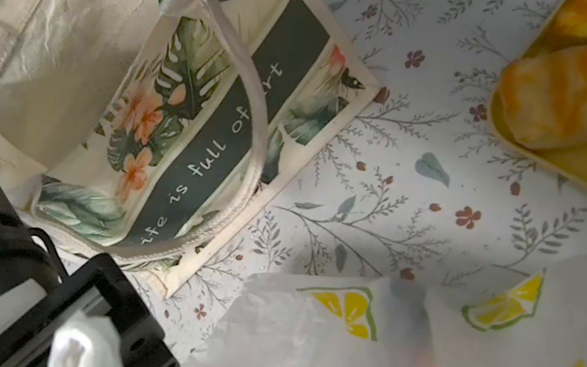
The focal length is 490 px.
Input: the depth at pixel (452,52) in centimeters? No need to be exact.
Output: Roughly 46cm from the viewpoint.
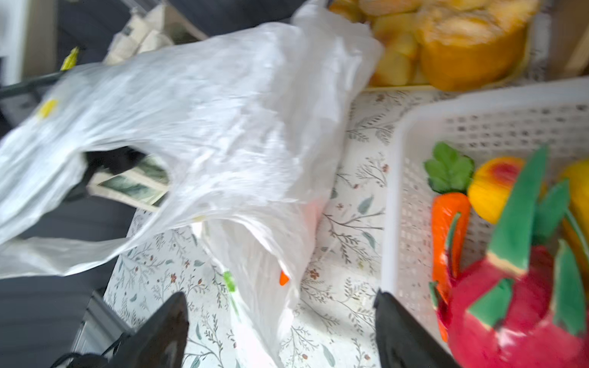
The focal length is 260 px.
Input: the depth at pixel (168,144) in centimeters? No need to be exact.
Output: Roughly 15cm from the viewpoint.
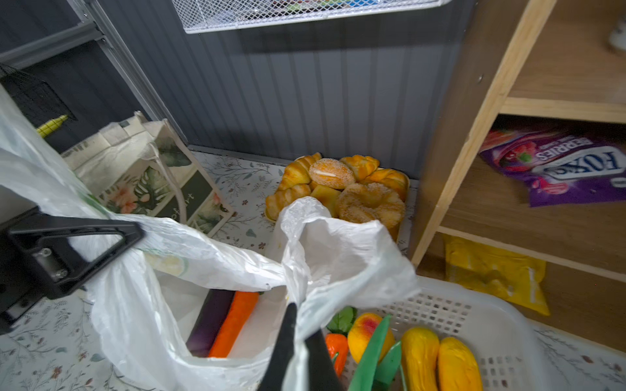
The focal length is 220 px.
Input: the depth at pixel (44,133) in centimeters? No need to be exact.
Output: Roughly 44cm from the viewpoint.
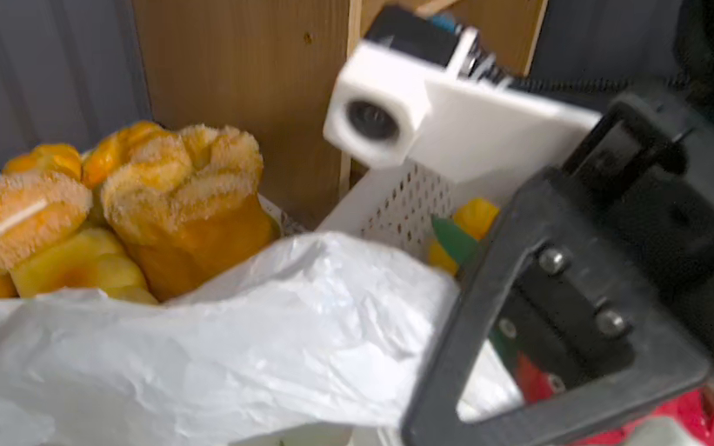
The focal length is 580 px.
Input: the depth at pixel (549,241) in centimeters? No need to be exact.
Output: Roughly 17cm from the viewpoint.
